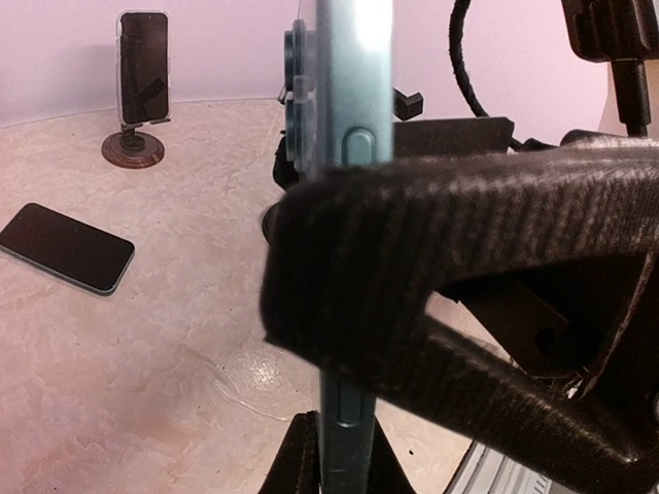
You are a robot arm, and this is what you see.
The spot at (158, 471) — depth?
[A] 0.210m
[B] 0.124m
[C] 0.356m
[A]
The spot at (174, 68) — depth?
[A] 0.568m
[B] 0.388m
[A]
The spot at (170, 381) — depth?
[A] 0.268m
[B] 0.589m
[A]
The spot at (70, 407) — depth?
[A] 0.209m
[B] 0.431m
[A]
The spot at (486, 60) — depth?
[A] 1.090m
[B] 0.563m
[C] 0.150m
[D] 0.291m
[B]
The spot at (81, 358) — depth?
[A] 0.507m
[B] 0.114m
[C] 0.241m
[C]
